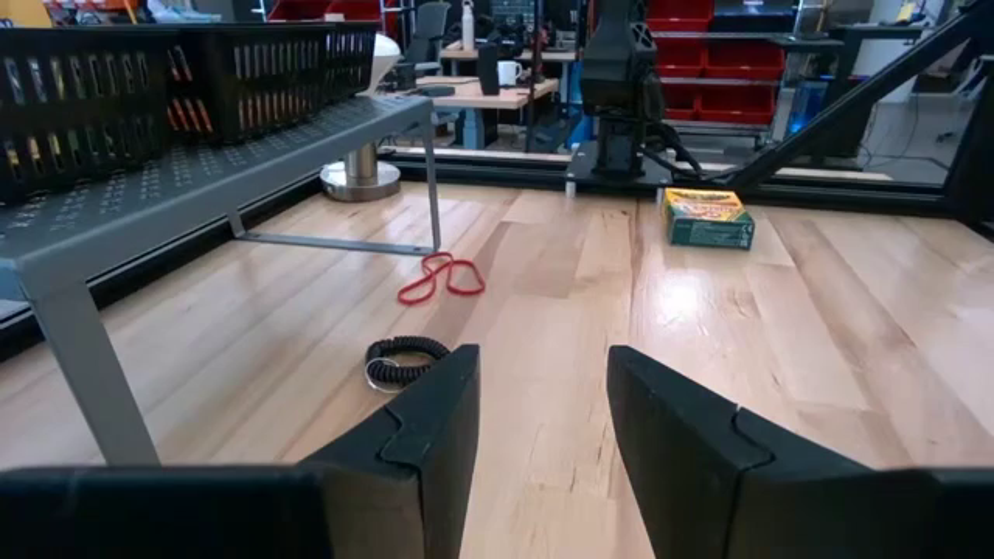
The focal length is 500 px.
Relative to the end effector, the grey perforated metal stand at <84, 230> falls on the left.
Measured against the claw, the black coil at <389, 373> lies left.
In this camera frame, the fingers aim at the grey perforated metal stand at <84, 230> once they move up.
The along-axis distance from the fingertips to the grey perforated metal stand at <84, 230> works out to two inches.
